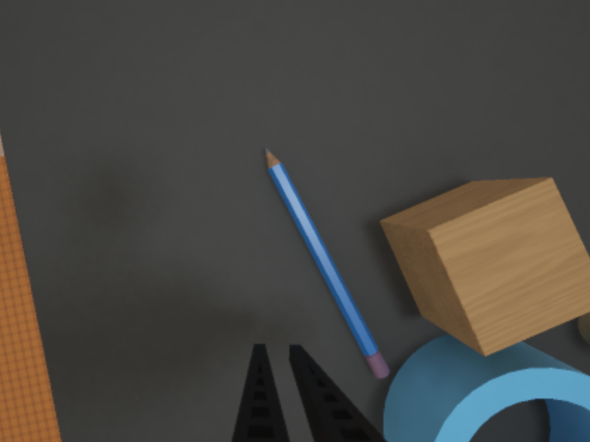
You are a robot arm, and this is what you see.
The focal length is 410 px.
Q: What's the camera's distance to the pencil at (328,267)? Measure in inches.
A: 8.8 inches
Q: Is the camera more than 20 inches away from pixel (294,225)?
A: no
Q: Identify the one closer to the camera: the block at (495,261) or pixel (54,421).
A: the block at (495,261)
